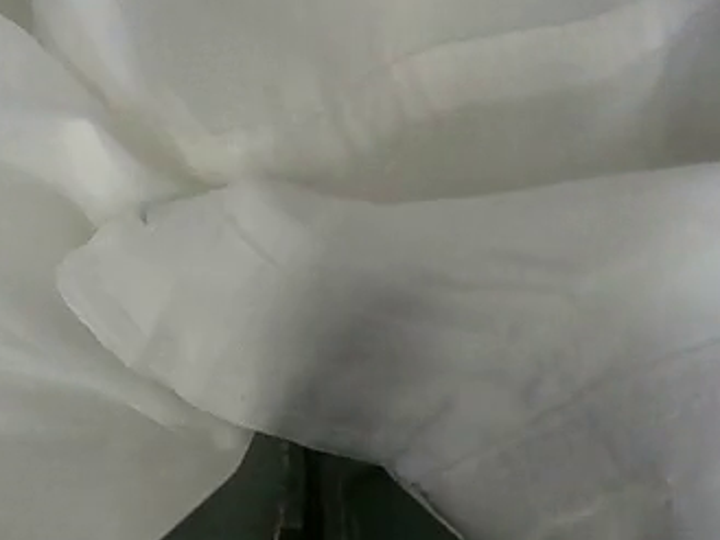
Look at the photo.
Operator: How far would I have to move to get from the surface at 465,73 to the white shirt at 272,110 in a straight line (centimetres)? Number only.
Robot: 2.8
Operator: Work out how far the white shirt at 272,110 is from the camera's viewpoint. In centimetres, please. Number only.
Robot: 12.4
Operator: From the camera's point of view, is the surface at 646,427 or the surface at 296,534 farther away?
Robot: surface at 646,427
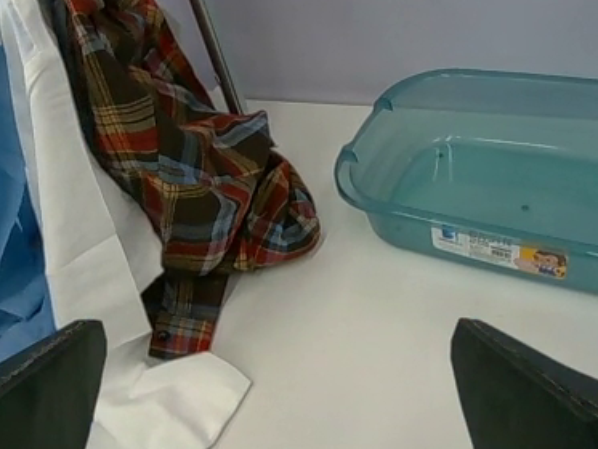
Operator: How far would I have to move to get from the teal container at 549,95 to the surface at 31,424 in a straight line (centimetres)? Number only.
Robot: 71.7
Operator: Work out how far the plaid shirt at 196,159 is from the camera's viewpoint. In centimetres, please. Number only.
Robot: 57.9
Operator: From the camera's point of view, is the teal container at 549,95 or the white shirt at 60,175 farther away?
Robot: teal container
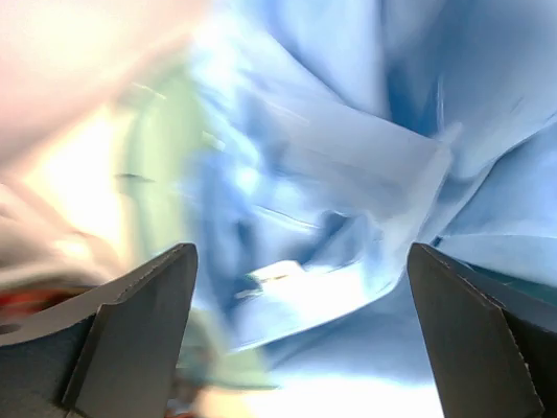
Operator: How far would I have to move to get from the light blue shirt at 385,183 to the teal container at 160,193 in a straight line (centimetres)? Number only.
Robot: 20.5
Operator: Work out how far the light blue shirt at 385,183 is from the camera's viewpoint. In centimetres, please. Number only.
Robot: 23.4
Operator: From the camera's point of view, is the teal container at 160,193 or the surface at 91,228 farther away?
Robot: surface at 91,228
